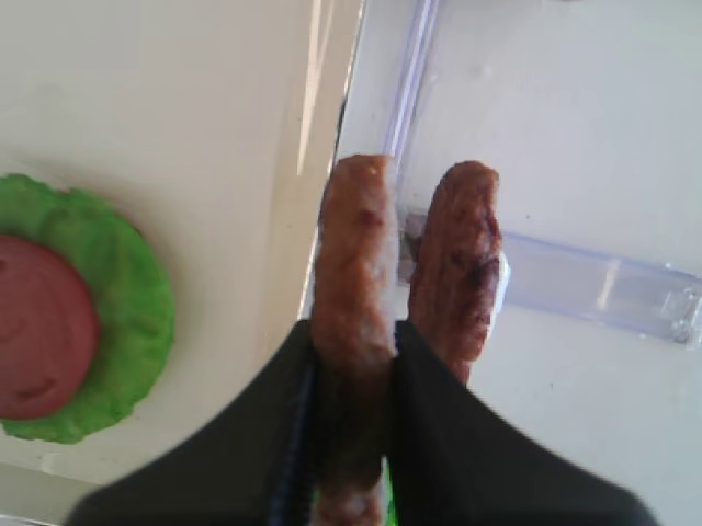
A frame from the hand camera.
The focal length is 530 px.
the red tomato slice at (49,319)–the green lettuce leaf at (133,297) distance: 35 mm
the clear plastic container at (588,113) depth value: 238 mm
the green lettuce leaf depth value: 240 mm
